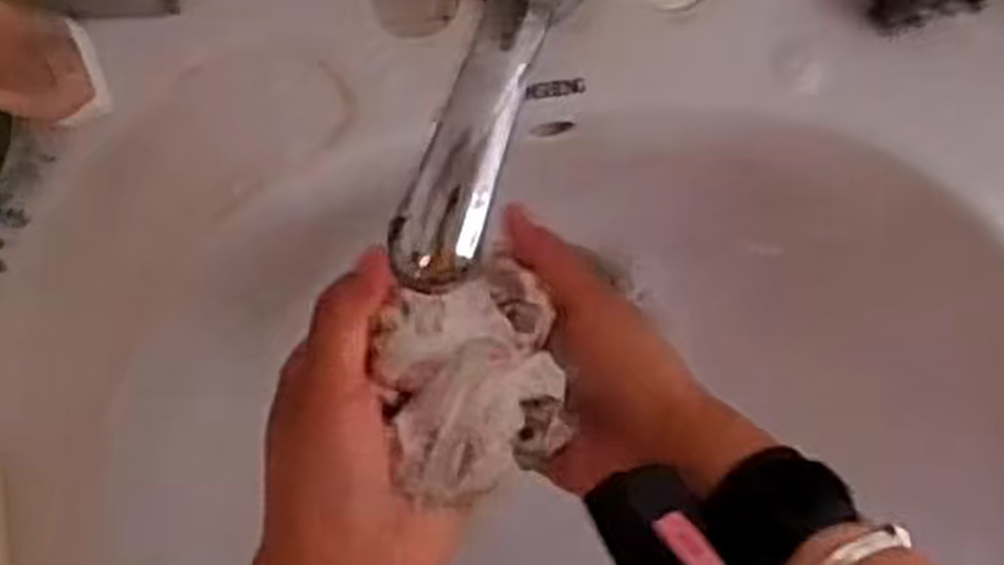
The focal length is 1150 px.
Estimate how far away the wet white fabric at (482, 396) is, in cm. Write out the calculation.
Endpoints: (403, 287), (453, 507)
Physical size ≈ 8.3 cm
Size in the image = √((453 − 403)² + (507 − 287)²) = 226 px
Depth = focal length × physical size / size in the image = 1150 × 8.3 / 226 = 42.2 cm
